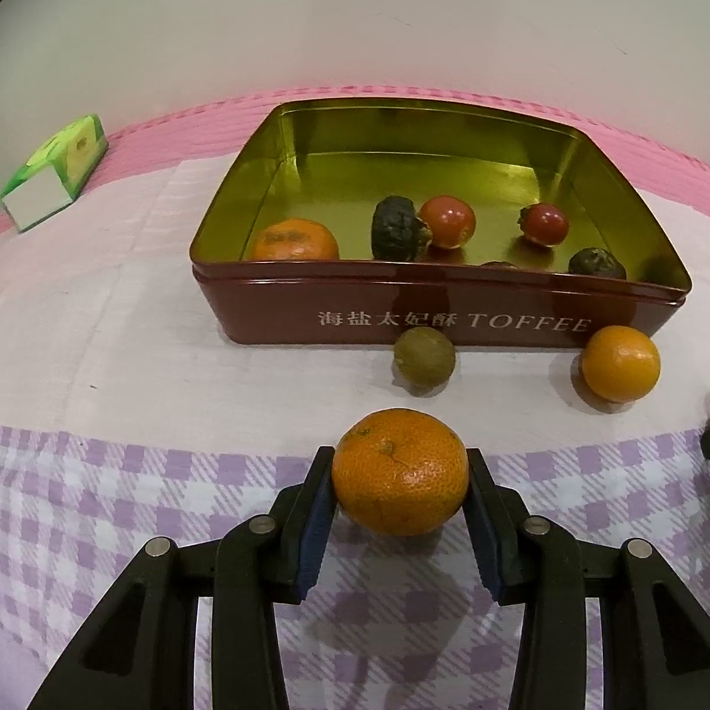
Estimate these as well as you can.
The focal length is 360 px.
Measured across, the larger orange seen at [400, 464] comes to 1.5 in.
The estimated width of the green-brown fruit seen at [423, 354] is 1.0 in.
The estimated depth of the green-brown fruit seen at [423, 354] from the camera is 5.4 in.
